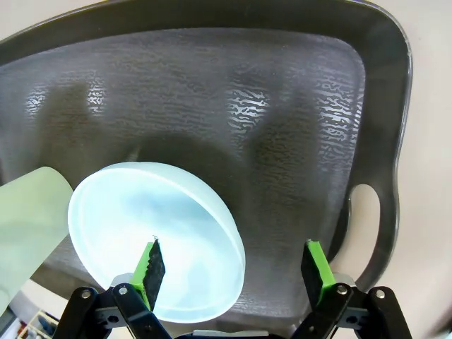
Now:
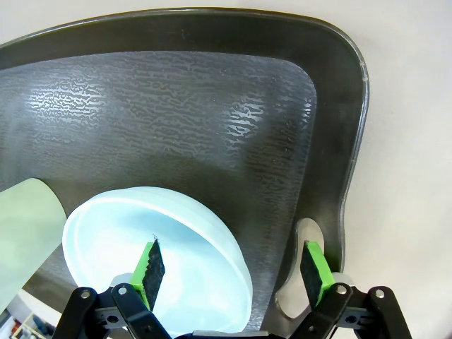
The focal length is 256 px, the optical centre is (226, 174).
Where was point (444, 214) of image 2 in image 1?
[408, 189]
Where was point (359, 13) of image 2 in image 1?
out of view
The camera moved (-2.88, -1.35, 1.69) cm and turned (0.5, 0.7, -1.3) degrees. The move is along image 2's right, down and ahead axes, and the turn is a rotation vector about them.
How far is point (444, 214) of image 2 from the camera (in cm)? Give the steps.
Match in image 1: (408, 189)
Lens distortion: too large to triangulate
Depth by eye ≈ 13.2 cm
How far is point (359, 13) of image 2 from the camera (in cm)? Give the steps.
Match in image 1: out of view, so can't triangulate
Depth by eye ≈ 10.3 cm
